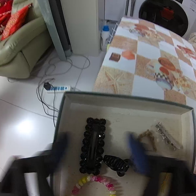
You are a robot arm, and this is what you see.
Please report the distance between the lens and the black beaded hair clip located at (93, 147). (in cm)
Estimated at 12.1 centimeters.
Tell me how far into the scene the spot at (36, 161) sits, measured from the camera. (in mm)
58 millimeters, roughly.
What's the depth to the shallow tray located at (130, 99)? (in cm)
Close to 12.8 centimeters.
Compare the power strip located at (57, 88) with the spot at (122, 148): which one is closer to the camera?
It looks like the spot at (122, 148) is nearer.
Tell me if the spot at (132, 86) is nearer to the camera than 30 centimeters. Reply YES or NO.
YES
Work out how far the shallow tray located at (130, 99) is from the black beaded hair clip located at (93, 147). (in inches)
They're about 3.1 inches apart.
